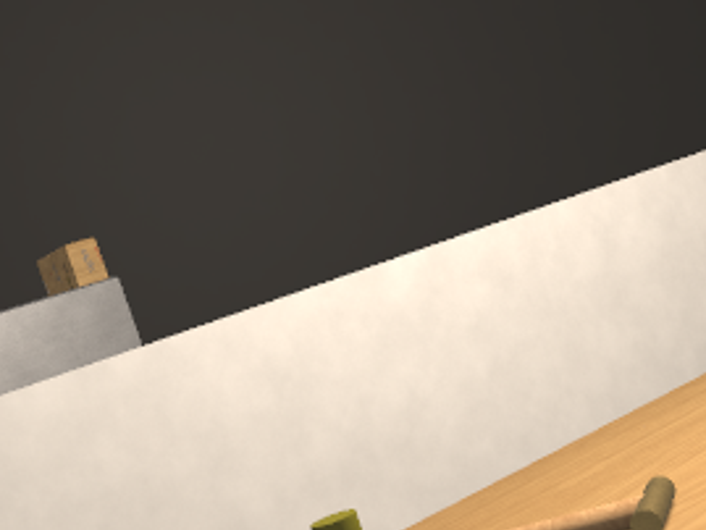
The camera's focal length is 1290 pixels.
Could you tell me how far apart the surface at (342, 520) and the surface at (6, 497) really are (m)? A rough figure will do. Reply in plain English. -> approx 0.6 metres
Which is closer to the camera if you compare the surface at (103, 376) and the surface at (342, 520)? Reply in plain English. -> That would be the surface at (342, 520).
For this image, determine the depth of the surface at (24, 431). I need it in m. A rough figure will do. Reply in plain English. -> Around 1.3 metres.
